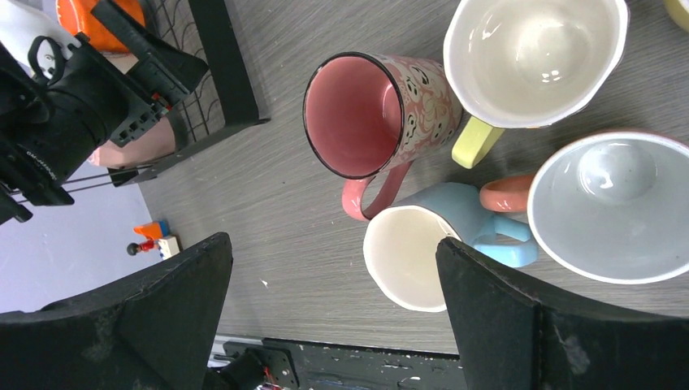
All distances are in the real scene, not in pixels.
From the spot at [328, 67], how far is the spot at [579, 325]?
8.8 in
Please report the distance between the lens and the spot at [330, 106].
10.7 in
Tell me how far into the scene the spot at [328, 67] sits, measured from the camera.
9.6 in
